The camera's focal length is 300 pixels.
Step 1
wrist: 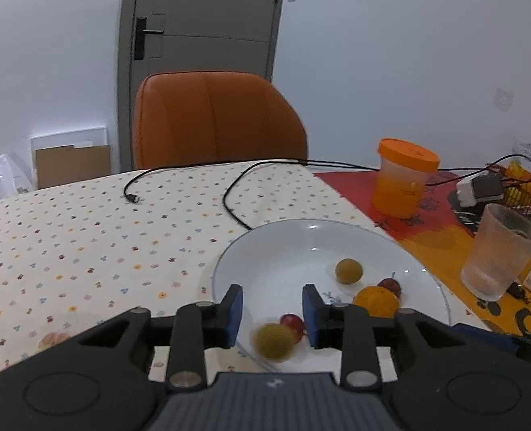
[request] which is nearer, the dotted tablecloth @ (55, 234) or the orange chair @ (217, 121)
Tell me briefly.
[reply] The dotted tablecloth.
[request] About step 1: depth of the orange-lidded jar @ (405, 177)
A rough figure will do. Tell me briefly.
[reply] Somewhere near 409 millimeters.
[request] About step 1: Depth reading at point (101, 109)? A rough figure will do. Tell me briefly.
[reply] The camera is 1353 millimeters from point (101, 109).
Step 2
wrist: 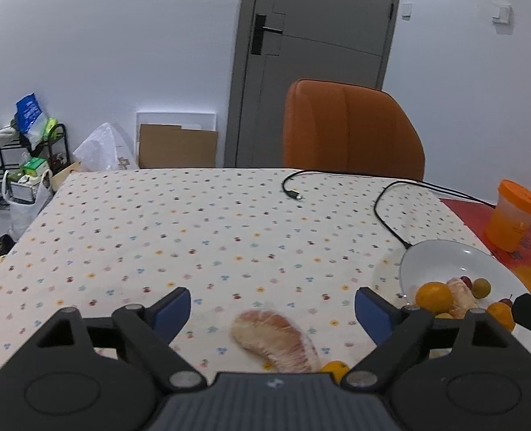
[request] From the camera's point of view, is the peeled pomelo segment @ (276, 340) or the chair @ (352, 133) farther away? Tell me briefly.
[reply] the chair
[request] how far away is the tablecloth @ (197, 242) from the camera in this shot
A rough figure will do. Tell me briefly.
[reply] 342 millimeters or so.
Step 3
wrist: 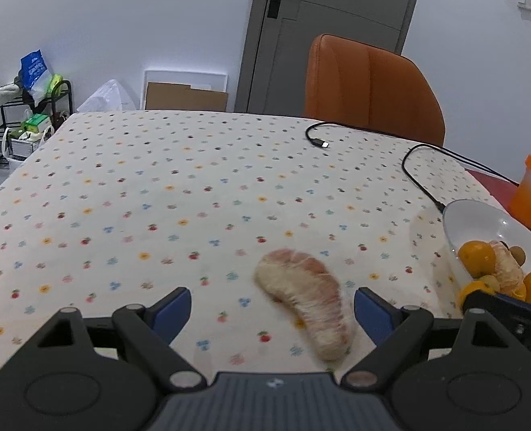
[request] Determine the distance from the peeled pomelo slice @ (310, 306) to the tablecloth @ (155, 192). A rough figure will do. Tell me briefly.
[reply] Approximately 175 millimeters.
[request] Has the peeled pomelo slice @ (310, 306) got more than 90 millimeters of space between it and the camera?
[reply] Yes
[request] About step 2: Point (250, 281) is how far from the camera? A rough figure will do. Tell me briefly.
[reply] About 302 millimeters from the camera.
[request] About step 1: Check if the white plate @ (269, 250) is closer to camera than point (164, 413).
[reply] No
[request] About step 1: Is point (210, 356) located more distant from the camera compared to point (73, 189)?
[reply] No
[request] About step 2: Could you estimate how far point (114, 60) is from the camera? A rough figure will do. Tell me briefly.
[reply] It's about 1325 millimeters away.
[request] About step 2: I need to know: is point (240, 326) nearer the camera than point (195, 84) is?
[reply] Yes
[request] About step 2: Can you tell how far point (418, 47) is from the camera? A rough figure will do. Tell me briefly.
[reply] Somewhere near 1215 millimeters.
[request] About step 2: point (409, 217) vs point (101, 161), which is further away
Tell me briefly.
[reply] Point (101, 161) is further away.
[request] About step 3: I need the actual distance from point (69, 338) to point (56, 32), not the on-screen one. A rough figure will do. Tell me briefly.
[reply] Around 1867 millimeters, point to point.
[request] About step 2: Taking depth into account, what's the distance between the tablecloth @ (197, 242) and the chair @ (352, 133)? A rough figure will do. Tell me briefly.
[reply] About 539 millimeters.
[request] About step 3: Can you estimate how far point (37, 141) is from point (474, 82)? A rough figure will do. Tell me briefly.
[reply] About 1988 millimeters, straight-line.
